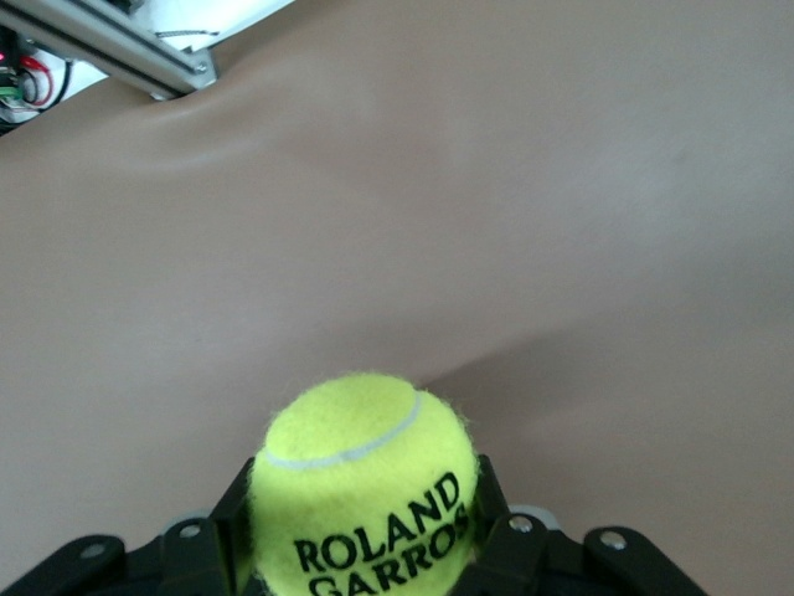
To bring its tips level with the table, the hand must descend 0.325 meters.
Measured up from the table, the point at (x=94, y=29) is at 0.134 meters.
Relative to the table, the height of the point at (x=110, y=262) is 0.000 meters.
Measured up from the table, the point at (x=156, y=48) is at 0.063 meters.
